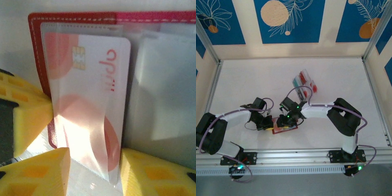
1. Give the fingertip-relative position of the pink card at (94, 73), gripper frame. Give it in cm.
0.1 centimetres to the left / 4.6 centimetres up / 1.2 centimetres forward
